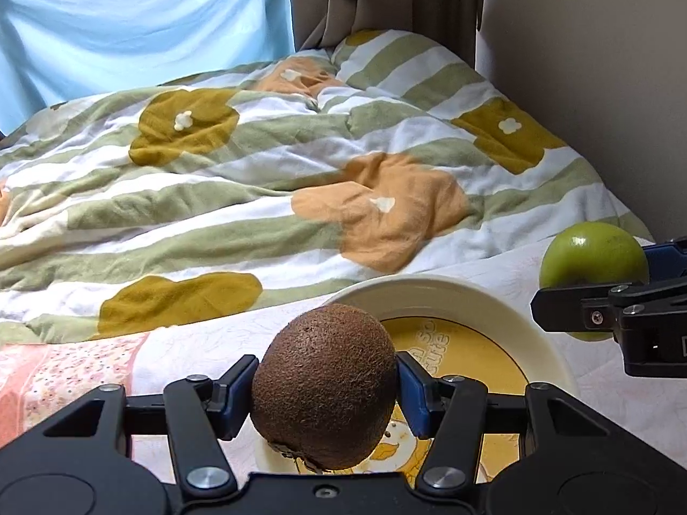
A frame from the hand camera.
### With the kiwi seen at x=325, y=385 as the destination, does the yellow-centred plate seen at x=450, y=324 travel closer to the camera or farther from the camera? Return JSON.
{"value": "closer"}

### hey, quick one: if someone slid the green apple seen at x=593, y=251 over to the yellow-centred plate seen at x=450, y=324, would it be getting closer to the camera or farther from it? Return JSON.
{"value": "farther"}

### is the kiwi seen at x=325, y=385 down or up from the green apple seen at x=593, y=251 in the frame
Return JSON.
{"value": "down"}

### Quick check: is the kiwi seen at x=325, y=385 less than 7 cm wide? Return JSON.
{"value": true}

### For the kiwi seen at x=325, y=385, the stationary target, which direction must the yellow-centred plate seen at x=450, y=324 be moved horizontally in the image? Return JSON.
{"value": "left"}

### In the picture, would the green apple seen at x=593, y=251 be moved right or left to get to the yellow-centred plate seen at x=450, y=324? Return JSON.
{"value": "left"}

